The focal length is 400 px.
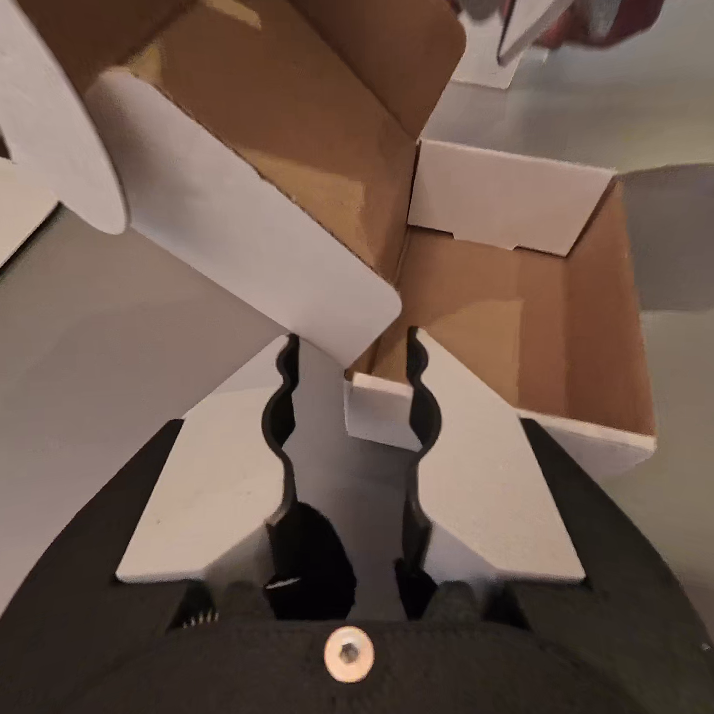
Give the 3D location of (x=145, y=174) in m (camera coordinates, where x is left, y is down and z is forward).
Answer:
(0.055, -0.047, 0.105)

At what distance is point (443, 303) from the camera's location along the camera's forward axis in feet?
0.744

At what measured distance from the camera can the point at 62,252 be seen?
0.248 metres

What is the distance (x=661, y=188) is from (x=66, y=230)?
397 mm

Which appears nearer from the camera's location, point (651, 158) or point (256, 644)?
point (256, 644)

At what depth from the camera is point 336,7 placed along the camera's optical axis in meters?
0.173

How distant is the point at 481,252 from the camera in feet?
0.806

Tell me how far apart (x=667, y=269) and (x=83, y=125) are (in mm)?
298

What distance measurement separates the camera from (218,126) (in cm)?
13.7

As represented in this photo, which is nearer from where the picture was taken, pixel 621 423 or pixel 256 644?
pixel 256 644

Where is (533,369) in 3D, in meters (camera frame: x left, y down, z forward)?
(-0.091, 0.007, 0.206)

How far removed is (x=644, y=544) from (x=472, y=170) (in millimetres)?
202

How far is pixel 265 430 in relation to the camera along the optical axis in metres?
0.089

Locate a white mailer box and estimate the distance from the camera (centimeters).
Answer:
(590,444), 13.5 centimeters

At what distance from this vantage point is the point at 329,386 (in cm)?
21.1

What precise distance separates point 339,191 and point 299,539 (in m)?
0.151

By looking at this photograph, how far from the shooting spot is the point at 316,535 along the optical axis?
176mm
